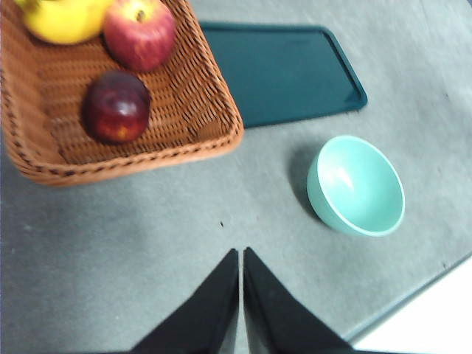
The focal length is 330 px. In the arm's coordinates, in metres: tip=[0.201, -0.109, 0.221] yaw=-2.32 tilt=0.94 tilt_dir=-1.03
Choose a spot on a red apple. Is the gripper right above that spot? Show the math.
Red apple: pixel (139, 33)
Spot straight below the gripper: (158, 324)
Offset right in the picture ~ -0.061 m
Offset up in the picture ~ 0.239 m
Picture right, in the arm's axes = (cos(yaw), sin(yaw)) = (cos(-2.32), sin(-2.32)) = (-0.681, -0.732)
Picture up, in the arm's axes = (-sin(yaw), cos(yaw)) = (0.732, -0.681)
Move = offset right * picture right + offset up * picture up = -0.061 * (-0.681, -0.732) + 0.239 * (0.732, -0.681) = (0.216, -0.118) m
New position = tip + move = (0.201, -0.109) + (0.216, -0.118) = (0.417, -0.227) m
Distance to move = sqrt(0.216**2 + (-0.118)**2) = 0.246 m
Lined up (within 0.02 m)? 0.246 >= 0.02, so no
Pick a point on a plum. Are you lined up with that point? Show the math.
Plum: pixel (115, 107)
Spot straight below the gripper: (158, 324)
Offset right in the picture ~ -0.066 m
Offset up in the picture ~ 0.157 m
Picture right, in the arm's axes = (cos(yaw), sin(yaw)) = (cos(-2.32), sin(-2.32)) = (-0.681, -0.732)
Picture up, in the arm's axes = (-sin(yaw), cos(yaw)) = (0.732, -0.681)
Move = offset right * picture right + offset up * picture up = -0.066 * (-0.681, -0.732) + 0.157 * (0.732, -0.681) = (0.160, -0.059) m
New position = tip + move = (0.201, -0.109) + (0.160, -0.059) = (0.361, -0.168) m
Distance to move = sqrt(0.160**2 + (-0.059)**2) = 0.171 m
Lined up (within 0.02 m)? 0.171 >= 0.02, so no
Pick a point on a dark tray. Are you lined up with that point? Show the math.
Dark tray: pixel (284, 70)
Spot straight below the gripper: (158, 324)
Offset right in the picture ~ 0.135 m
Offset up in the picture ~ 0.338 m
Picture right, in the arm's axes = (cos(yaw), sin(yaw)) = (cos(-2.32), sin(-2.32)) = (-0.681, -0.732)
Picture up, in the arm's axes = (-sin(yaw), cos(yaw)) = (0.732, -0.681)
Move = offset right * picture right + offset up * picture up = 0.135 * (-0.681, -0.732) + 0.338 * (0.732, -0.681) = (0.155, -0.329) m
New position = tip + move = (0.201, -0.109) + (0.155, -0.329) = (0.356, -0.438) m
Distance to move = sqrt(0.155**2 + (-0.329)**2) = 0.364 m
Lined up (within 0.02 m)? 0.364 >= 0.02, so no
